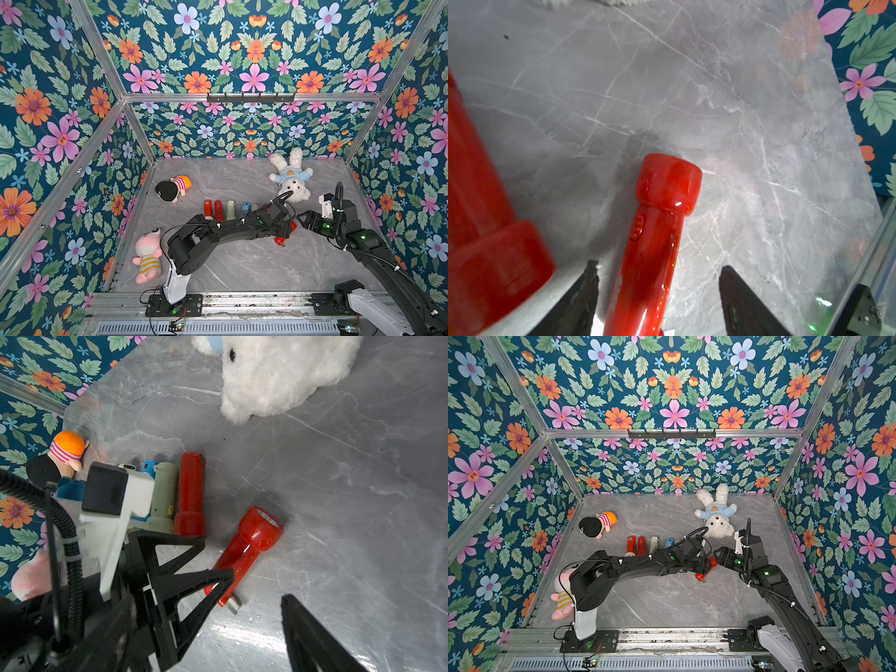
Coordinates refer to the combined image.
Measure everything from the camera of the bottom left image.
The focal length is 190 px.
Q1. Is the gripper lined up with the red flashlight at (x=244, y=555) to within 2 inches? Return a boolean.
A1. false

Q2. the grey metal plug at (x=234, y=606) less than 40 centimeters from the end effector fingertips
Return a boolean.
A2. true

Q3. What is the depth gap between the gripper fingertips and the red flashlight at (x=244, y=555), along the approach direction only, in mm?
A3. around 108 millimeters

